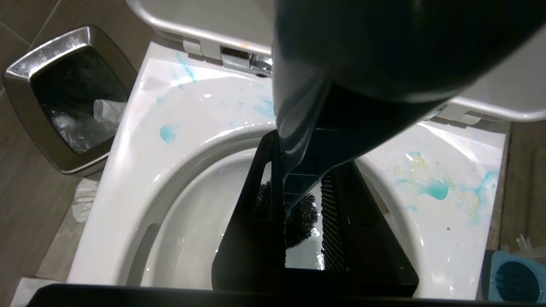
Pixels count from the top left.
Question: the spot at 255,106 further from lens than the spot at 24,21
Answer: no

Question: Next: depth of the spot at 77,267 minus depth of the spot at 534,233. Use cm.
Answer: -31.7

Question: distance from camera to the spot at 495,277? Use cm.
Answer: 48.3

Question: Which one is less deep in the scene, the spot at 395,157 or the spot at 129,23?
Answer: spot at 395,157

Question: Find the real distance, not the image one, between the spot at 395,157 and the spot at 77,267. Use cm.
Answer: 32.6

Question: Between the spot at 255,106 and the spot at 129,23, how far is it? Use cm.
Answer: 59.4

